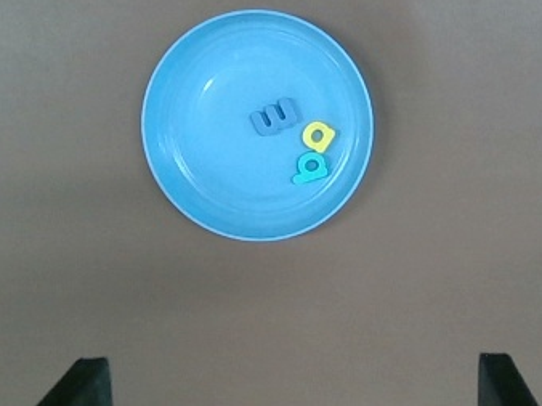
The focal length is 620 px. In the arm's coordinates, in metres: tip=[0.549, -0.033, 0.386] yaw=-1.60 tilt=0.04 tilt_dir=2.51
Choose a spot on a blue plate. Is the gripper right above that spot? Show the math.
Blue plate: pixel (204, 174)
Spot straight below the gripper: (336, 149)
Gap right in the picture ≈ -0.117 m
Gap up in the picture ≈ -0.020 m
Picture right, in the arm's axes = (cos(yaw), sin(yaw)) = (cos(-1.60), sin(-1.60)) = (-0.029, -1.000)
Picture up, in the arm's axes = (-sin(yaw), cos(yaw)) = (1.000, -0.029)
Move = gap right × picture right + gap up × picture up = -0.117 × (-0.029, -1.000) + (-0.020) × (1.000, -0.029) = (-0.017, 0.118) m
Target = tip + move = (0.549, -0.033) + (-0.017, 0.118) = (0.532, 0.085) m
Length of the move = √((-0.017)² + 0.118²) = 0.119 m
Lined up (within 0.02 m)? 0.119 ≥ 0.02, so no
